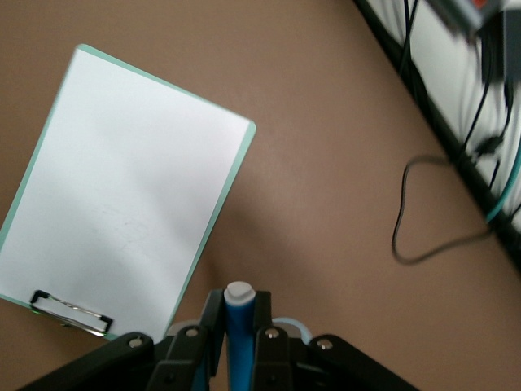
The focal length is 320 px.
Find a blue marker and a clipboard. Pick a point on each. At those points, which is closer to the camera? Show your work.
Blue marker: pixel (239, 295), depth ≈ 14.6 cm
Clipboard: pixel (136, 160), depth ≈ 36.7 cm
Comparison: 14.6 < 36.7
Closer: blue marker
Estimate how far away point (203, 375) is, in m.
0.103
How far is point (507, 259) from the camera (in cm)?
40.5
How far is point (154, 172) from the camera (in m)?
0.369
